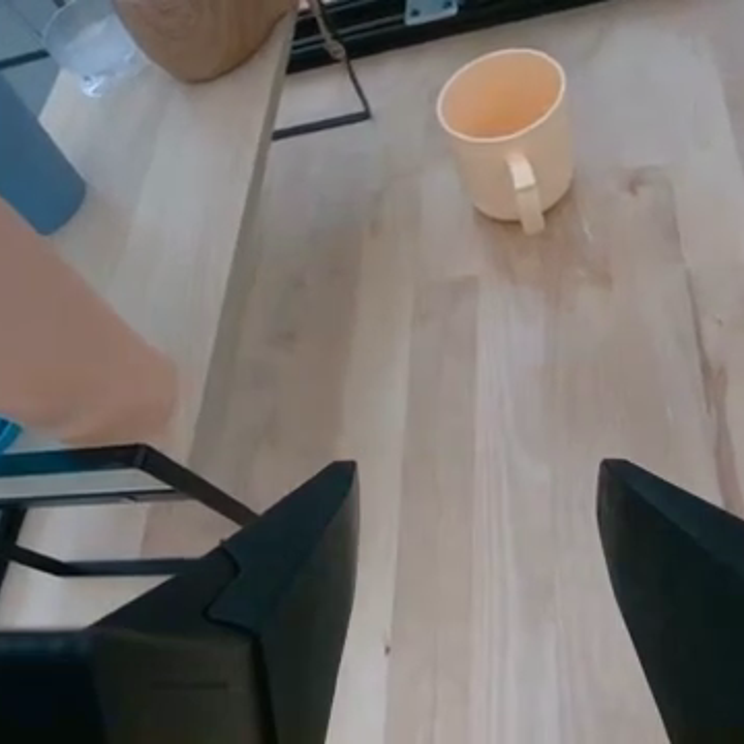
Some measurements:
Q: Suppose a sheet of paper hides the photo's left half. Would most of the handle be hidden?
A: no
Q: To set a sponge in the same half of the image as the handle, should the robot put it in the left or right half?
A: right
Q: Gust hitting the cup on its centre-facing side: would it move left or right in the photo?
A: right
Q: If this photo were mirrored left to right, would the cup end up on the right half?
A: no
